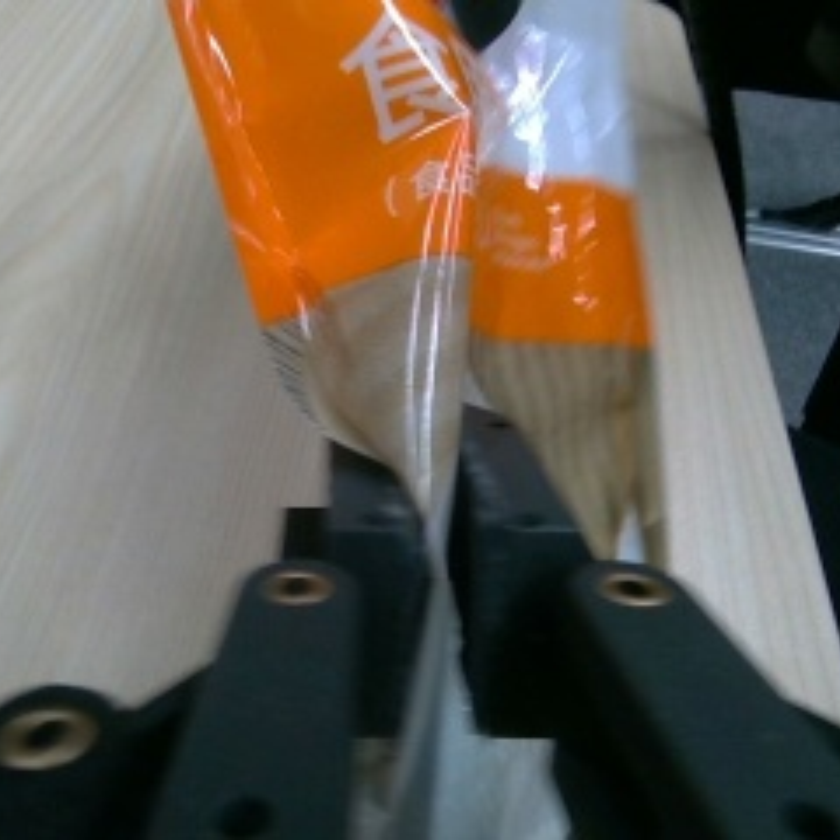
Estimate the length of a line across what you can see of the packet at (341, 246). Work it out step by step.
Physical size: about 3.3 cm
Endpoints: (247, 273), (469, 210)
Apparent size = sqrt((469 - 247)^2 + (273 - 210)^2) = 231 px
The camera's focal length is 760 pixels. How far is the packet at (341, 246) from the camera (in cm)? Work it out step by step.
Depth = focal length * physical size / apparent size = 760 * 3.3 / 231 = 10.9 cm
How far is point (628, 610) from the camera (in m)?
0.069
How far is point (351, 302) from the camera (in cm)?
10.6
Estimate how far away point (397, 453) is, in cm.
9.4
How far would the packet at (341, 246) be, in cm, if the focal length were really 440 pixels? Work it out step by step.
Depth = focal length * physical size / apparent size = 440 * 3.3 / 231 = 6.3 cm
